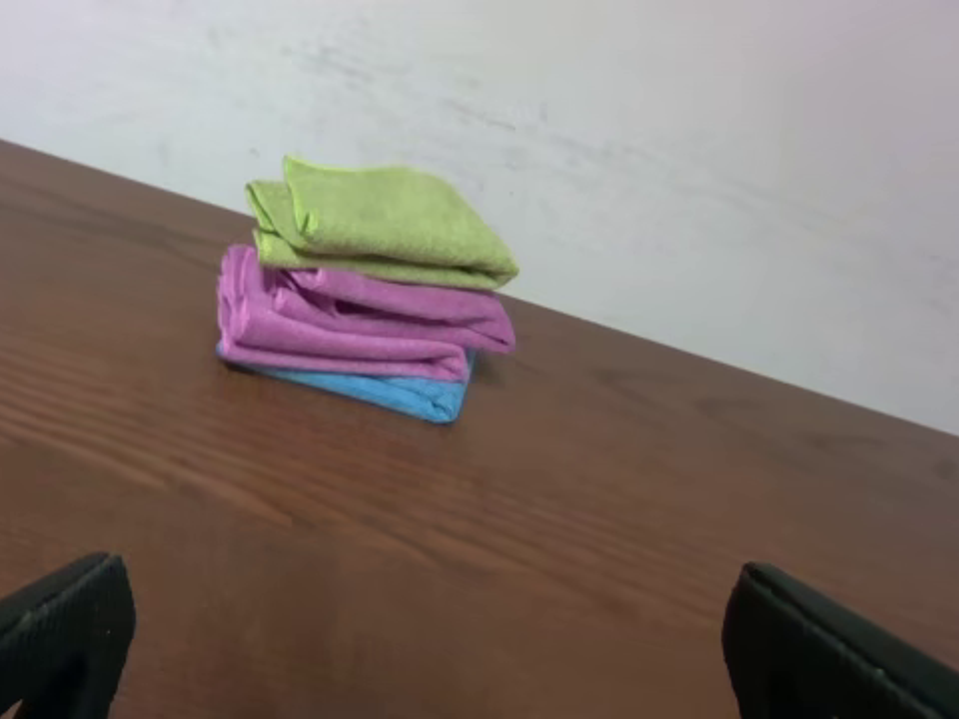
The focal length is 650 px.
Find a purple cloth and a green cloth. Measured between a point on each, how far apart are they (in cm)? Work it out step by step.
Purple cloth: at (336, 300), depth ≈ 39.1 cm
Green cloth: at (382, 222), depth ≈ 40.1 cm
Gap in the image plane ≈ 5.6 cm
Depth gap = 40.1 - 39.1 = 1.0 cm
Total distance = √(gap in the image plane² + depth gap²) = √(5.6² + 1.0²) = 5.7 cm
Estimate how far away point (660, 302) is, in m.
0.662
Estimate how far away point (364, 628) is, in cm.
28.2
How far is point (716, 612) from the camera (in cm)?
35.1
